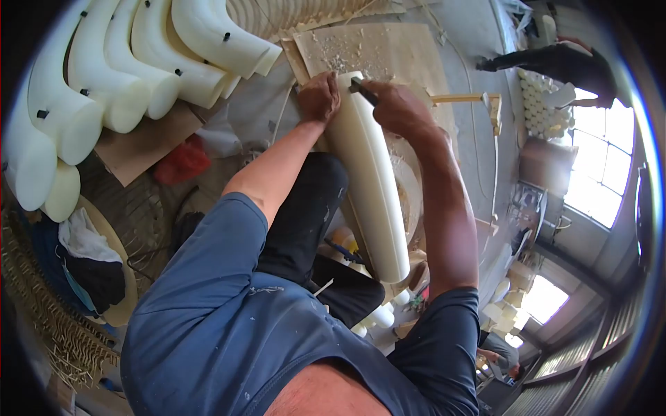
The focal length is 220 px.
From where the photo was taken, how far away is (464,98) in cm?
51.8

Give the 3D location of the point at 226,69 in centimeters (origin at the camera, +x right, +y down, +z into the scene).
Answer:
(-29.6, -44.2, 48.1)

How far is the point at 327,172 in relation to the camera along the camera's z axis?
43.6 cm

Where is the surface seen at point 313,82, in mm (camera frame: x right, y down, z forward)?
(-25, -275, 382)

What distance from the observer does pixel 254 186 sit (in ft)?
0.99

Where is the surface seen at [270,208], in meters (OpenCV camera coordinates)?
(-0.087, -0.012, 0.332)

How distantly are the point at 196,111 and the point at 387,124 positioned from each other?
76.4cm

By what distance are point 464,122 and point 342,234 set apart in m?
1.33

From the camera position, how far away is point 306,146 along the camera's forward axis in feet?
1.30

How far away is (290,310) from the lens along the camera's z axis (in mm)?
253

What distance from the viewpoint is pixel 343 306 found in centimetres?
59.1

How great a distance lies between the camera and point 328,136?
0.49m

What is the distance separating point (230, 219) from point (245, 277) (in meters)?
0.07

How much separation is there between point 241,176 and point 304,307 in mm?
215

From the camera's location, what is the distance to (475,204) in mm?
1806

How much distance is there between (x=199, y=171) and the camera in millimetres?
748
